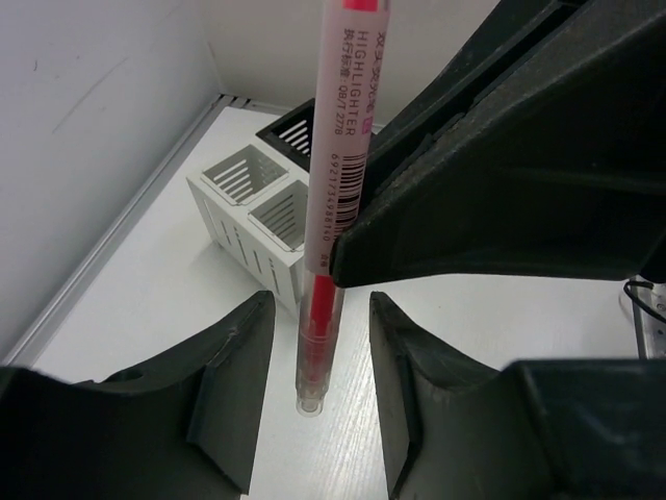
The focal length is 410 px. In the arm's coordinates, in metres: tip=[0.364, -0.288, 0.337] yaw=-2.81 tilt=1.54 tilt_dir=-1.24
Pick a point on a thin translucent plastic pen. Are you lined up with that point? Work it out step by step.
Thin translucent plastic pen: pixel (355, 23)
Going straight down, the gripper lands at: (343, 467)
Gap right in the image ~ 0.012 m
Gap up in the image ~ -0.016 m (measured in the arm's xy plane; from this camera angle, the point appears above the landing spot)
Image right, in the arm's axes = (cos(yaw), sin(yaw)) = (cos(-2.81), sin(-2.81)) = (-0.946, -0.326)
Image up, in the arm's axes = (-sin(yaw), cos(yaw)) = (0.326, -0.946)
Move = gap right * image right + gap up * image up = 0.012 * (-0.946, -0.326) + (-0.016) * (0.326, -0.946) = (-0.017, 0.011) m
New position = tip + move = (0.364, -0.288) + (-0.017, 0.011) = (0.347, -0.277) m
Length of the move = sqrt((-0.017)**2 + 0.011**2) = 0.02025 m
Lined up (within 0.02 m)? 0.02025 >= 0.02, so no
